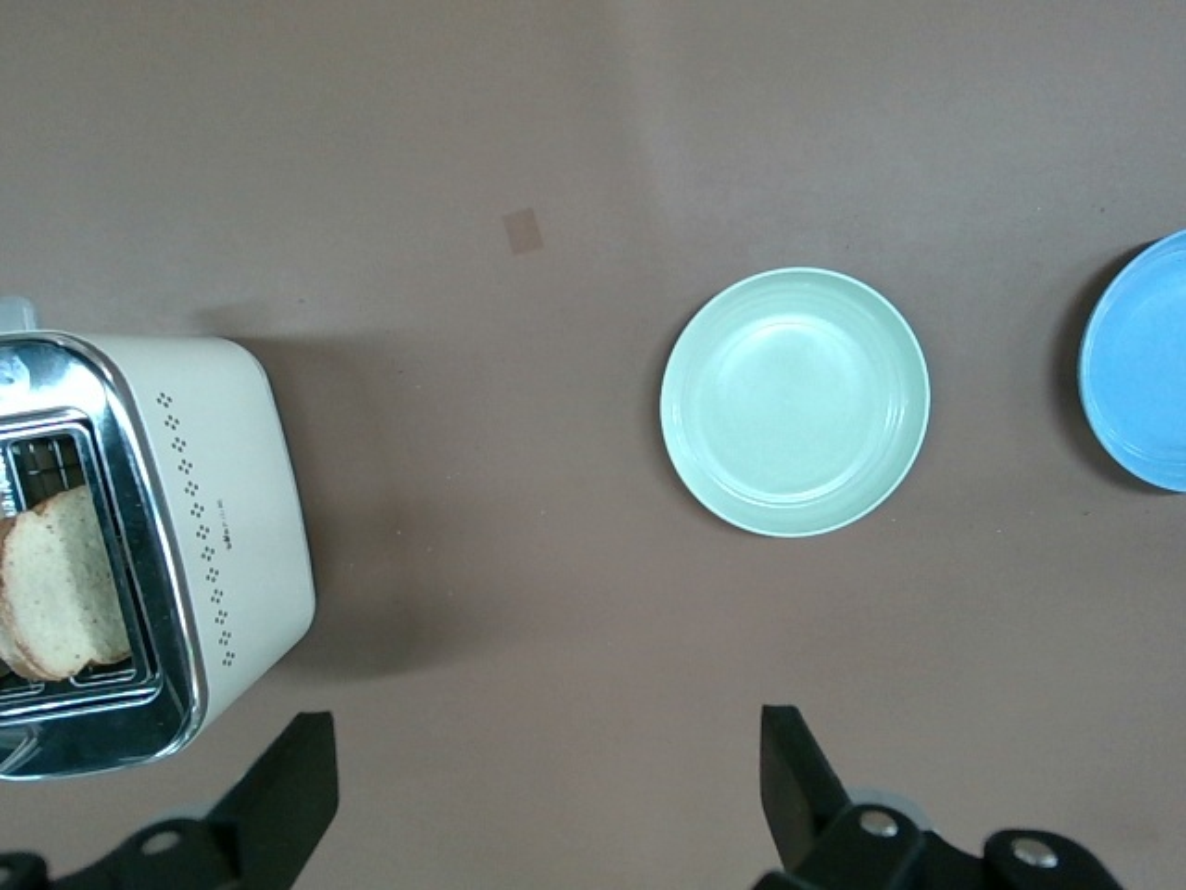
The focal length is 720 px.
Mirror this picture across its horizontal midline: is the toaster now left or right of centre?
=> left
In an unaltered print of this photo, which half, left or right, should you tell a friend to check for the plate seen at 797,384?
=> right
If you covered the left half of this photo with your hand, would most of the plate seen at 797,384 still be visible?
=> yes
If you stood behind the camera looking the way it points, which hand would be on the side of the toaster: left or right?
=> left
